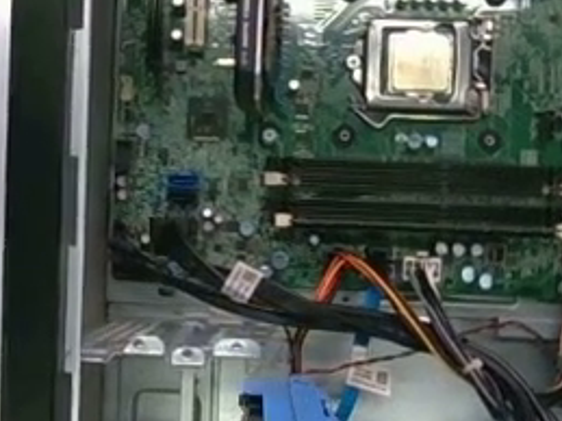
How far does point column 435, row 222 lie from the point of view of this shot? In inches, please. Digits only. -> 17.6
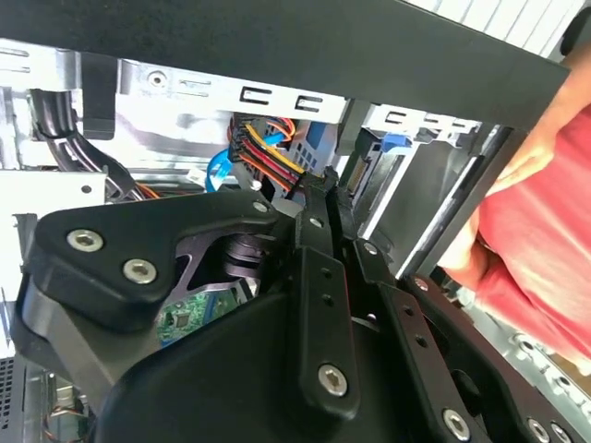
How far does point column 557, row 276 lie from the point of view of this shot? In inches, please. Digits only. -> 23.5
